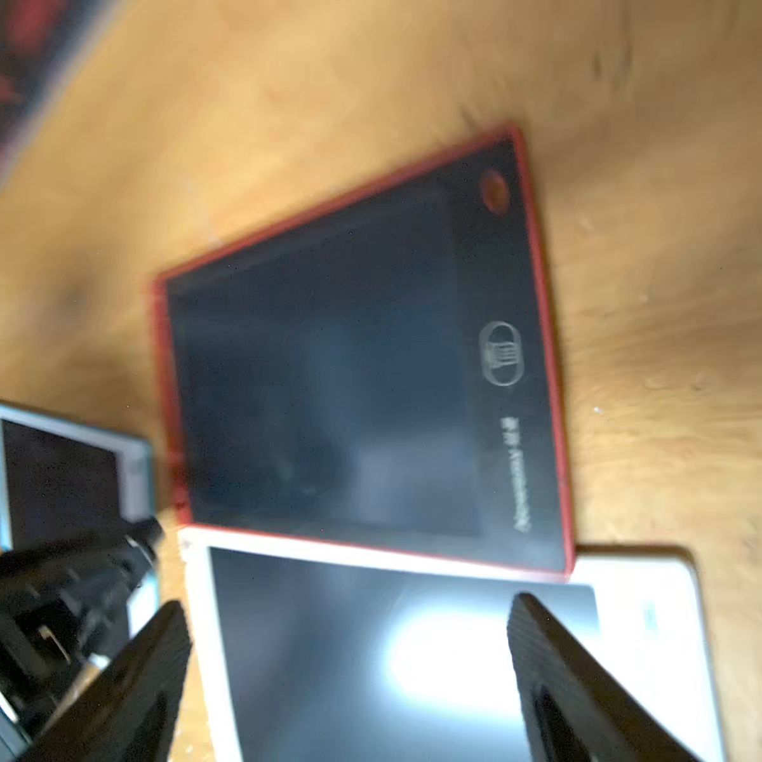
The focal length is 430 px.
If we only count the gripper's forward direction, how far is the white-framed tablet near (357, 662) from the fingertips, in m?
The white-framed tablet near (357, 662) is 0.060 m ahead.

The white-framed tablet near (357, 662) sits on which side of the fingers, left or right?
For the white-framed tablet near (357, 662), it's right.

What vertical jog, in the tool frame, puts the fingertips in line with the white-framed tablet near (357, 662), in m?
Move the gripper 0.110 m down.

